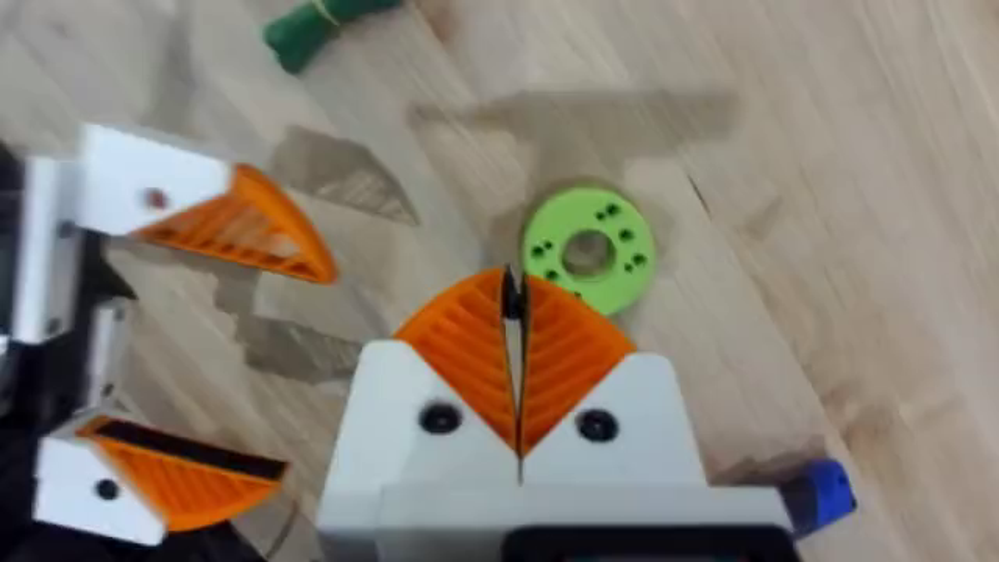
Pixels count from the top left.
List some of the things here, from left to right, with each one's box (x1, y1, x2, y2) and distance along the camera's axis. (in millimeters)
lime green round disc: [521, 181, 656, 315], 377 mm
blue plastic object: [779, 459, 857, 539], 415 mm

